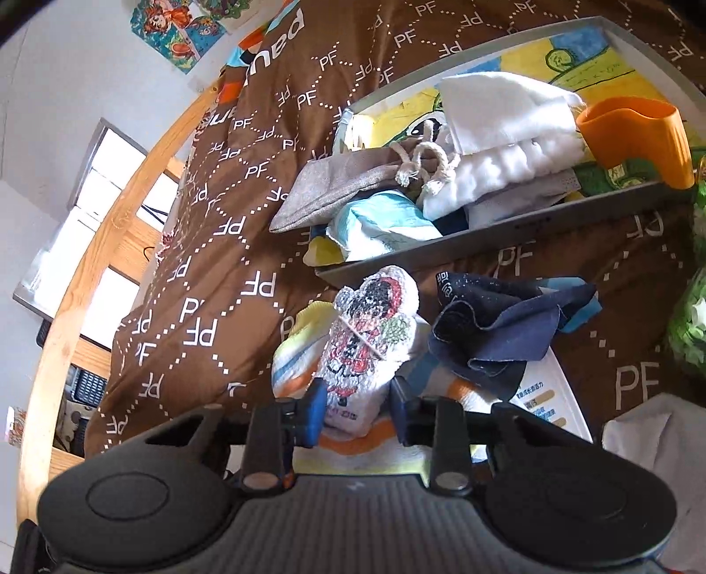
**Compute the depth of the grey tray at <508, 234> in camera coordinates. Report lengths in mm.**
189 millimetres.

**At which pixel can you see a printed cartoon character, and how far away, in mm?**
<366, 349>, 144 millimetres

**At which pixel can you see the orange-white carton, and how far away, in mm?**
Can't see any orange-white carton.

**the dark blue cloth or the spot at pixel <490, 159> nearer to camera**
The dark blue cloth.

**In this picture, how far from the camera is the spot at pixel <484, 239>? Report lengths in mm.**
196 millimetres.

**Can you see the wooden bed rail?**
Yes.

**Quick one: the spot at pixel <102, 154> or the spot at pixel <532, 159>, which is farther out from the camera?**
The spot at pixel <102, 154>.

